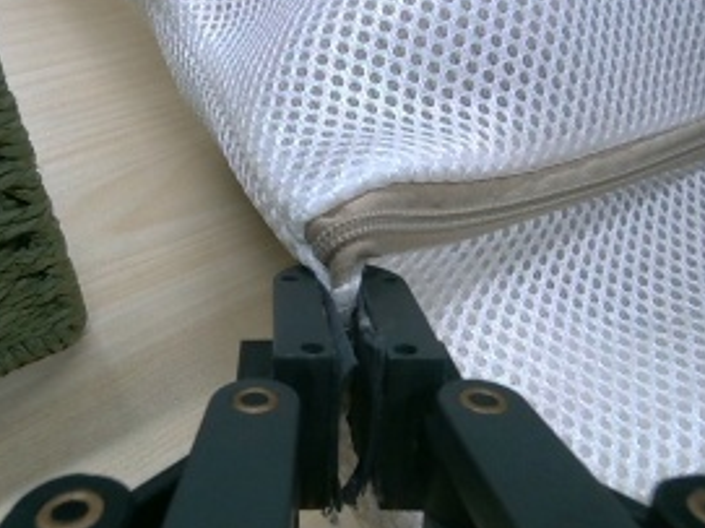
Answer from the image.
The range from the camera to the surface at <107, 100> is 247 mm.
Checking the surface at <427, 485> against the surface at <126, 339>, the one with less depth is the surface at <427, 485>.
In camera coordinates, the surface at <87, 344> has a depth of 157 mm.
The surface at <469, 264> lies at roughly 146 mm from the camera.
The Euclidean distance from the surface at <625, 136> to the surface at <45, 248> measures 162 mm.
The surface at <625, 136> lies at roughly 173 mm from the camera.
The actual distance between the surface at <107, 100> and the surface at <427, 485> is close to 232 mm.
